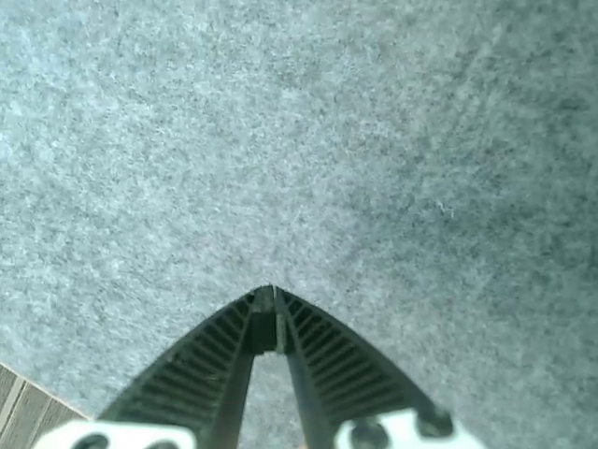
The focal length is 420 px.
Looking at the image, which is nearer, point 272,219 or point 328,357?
point 328,357

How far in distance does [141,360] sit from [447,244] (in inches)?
6.16

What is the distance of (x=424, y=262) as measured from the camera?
183mm

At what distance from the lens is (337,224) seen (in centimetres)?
18.6

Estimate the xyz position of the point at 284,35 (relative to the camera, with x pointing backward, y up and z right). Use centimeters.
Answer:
(-17.8, 8.0, -0.5)

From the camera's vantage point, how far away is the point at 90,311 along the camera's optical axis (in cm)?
21.0

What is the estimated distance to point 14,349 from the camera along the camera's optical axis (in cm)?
21.8

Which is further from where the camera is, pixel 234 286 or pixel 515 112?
pixel 234 286

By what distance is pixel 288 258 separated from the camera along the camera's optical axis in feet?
0.631

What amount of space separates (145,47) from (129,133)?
38 millimetres

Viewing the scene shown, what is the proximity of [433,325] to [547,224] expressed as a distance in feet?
0.205

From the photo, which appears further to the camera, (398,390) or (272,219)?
(272,219)

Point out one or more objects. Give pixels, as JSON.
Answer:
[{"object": "wooden floor strip", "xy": [18, 403]}]

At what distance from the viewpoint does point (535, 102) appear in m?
0.167

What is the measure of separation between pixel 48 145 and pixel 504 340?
0.741ft

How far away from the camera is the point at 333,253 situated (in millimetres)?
189

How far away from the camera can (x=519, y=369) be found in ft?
0.597

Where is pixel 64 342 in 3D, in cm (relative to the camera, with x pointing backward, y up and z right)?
(-21.4, -5.9, -11.8)
